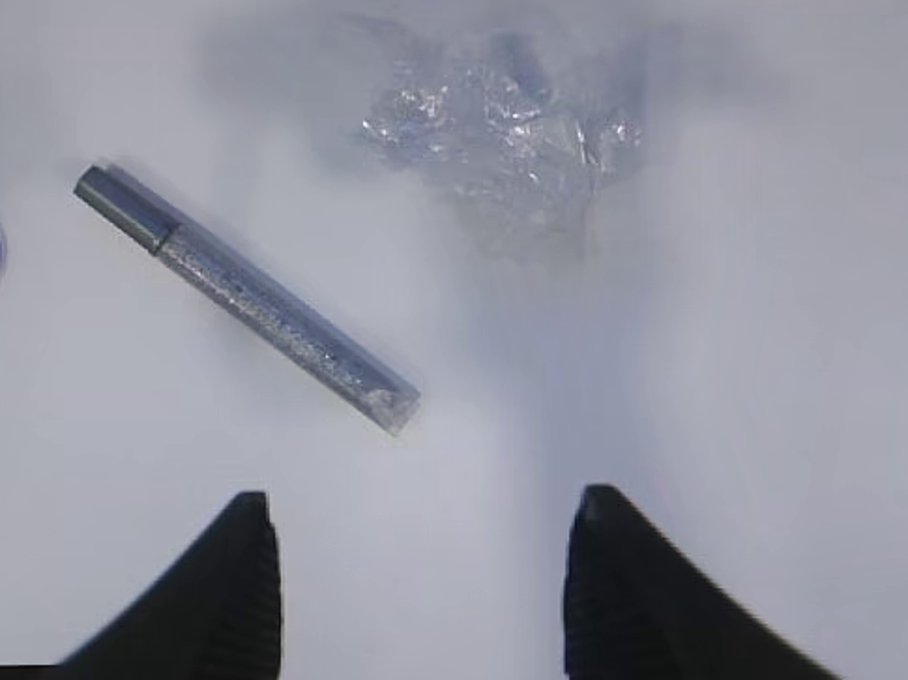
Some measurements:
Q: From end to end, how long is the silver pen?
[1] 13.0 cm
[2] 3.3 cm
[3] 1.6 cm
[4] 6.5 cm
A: 1
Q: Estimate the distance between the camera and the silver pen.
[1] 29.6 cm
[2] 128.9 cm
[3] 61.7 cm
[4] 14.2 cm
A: 1
